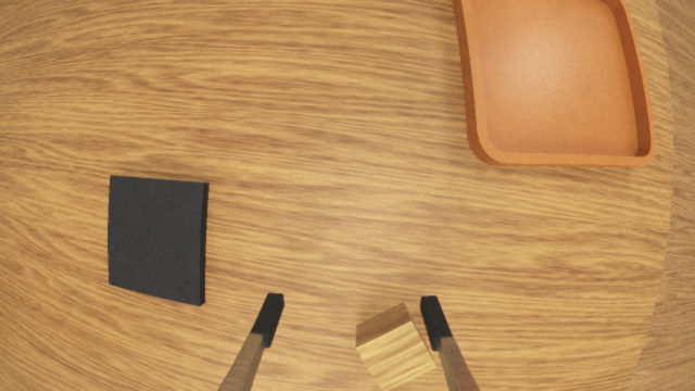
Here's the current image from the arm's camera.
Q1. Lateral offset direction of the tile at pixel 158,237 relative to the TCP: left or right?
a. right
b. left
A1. b

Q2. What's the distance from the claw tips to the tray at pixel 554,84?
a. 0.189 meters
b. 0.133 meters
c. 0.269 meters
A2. a

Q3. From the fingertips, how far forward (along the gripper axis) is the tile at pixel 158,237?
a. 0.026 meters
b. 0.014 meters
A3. a

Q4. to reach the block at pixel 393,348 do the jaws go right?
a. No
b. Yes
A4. b

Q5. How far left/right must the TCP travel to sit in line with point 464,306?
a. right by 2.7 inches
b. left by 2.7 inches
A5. a

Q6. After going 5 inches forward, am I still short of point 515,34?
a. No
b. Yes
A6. a

